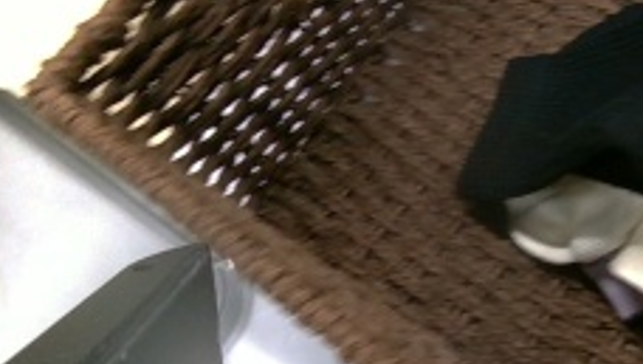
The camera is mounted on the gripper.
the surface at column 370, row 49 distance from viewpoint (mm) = 294
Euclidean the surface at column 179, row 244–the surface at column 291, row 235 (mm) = 60
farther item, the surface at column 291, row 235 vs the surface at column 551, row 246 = surface at column 291, row 235
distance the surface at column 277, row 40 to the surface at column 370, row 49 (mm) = 63
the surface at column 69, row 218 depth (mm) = 335
